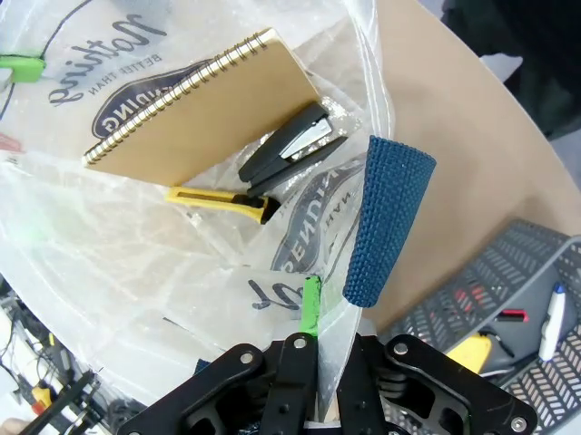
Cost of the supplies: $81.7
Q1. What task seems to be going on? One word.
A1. Packing

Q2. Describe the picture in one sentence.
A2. A gripper holds the edge of a clear plastic bag containing a brown spiral notebook, a black stapler and a yellow box cutter, beside a grey basket on a tan table.

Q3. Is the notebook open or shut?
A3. Shut

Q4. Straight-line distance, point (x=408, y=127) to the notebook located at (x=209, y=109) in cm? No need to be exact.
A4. 21

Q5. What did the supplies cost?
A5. The supplies cost $81.7.

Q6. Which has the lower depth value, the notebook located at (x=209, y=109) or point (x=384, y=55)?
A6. notebook located at (x=209, y=109)

